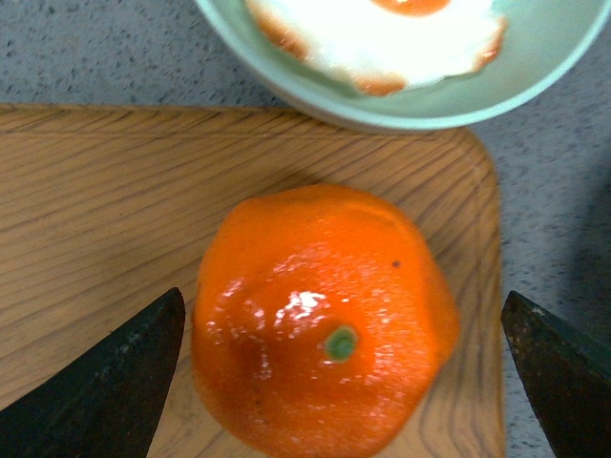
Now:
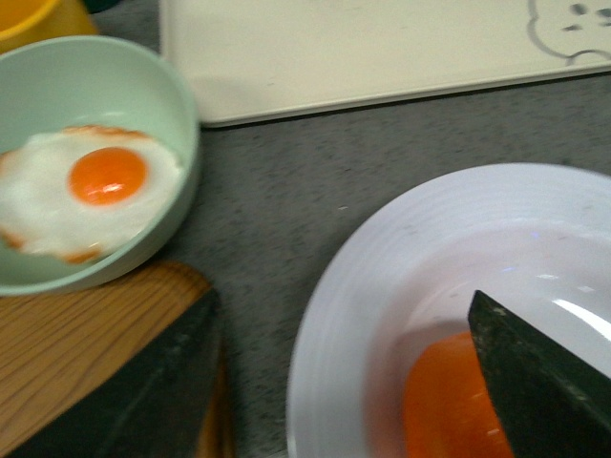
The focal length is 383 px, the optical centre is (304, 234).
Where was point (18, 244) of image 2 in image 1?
[301, 49]
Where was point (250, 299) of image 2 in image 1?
[525, 183]
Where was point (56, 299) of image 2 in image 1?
[319, 137]
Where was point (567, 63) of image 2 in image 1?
out of view
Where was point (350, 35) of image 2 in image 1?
out of view
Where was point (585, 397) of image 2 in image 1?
on the gripper
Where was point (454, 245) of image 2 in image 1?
out of view
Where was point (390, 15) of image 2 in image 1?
out of view
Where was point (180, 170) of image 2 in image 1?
out of view
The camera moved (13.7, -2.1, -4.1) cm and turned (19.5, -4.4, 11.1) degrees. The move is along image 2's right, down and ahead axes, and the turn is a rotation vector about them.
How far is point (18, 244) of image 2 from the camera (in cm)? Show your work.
In image 1: (301, 49)
Lens distortion: small
Without the rotation = (301, 49) rotated by (-19.5, 4.4, -11.1) degrees = (309, 192)
Shift in x = 309 - 18 = 291 px
Pixels from centre = 309 - 304 = 5 px
Depth = (focal length · move right - pixels from centre · move ahead) / shift = (383 · 13.7 - 5 · (-4.1)) / 291 = (5247.1 - (-20.5)) / 291 = 5267.6 / 291 = 18.1 cm
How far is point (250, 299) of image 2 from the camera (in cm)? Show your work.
In image 1: (525, 183)
Lens distortion: small
Without the rotation = (525, 183) rotated by (-19.5, 4.4, -11.1) degrees = (563, 268)
Shift in x = 563 - 250 = 313 px
Pixels from centre = 563 - 304 = 259 px
Depth = (focal length · move right - pixels from centre · move ahead) / shift = (383 · 13.7 - 259 · (-4.1)) / 313 = (5247.1 - (-1061.9)) / 313 = 6309 / 313 = 20.2 cm
